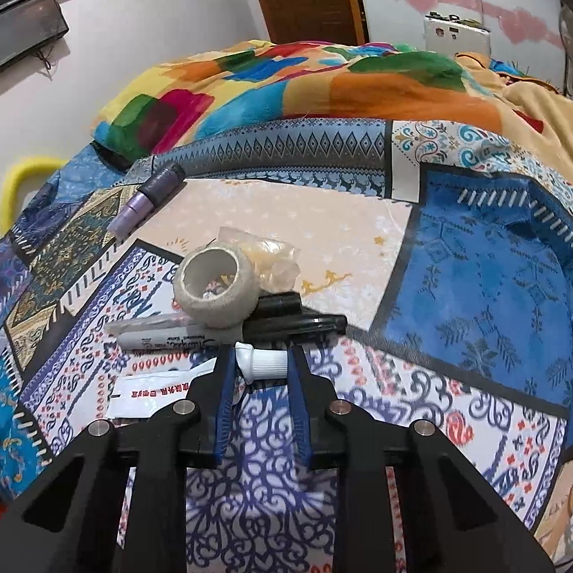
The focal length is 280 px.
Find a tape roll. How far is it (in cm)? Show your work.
Pixel: (216, 259)
Edge pixels: (193, 251), (241, 322)
Apparent size = √((241 − 193)² + (322 − 251)²) = 86 px
Actual size ≈ 3.9 cm
Distance = focal length × actual size ÷ apparent size = 280 × 3.9 ÷ 86 = 12.7 cm
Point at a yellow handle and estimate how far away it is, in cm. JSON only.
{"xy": [38, 166], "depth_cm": 77.4}
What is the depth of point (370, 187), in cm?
23.1
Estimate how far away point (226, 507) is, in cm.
9.2
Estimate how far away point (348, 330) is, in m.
0.127
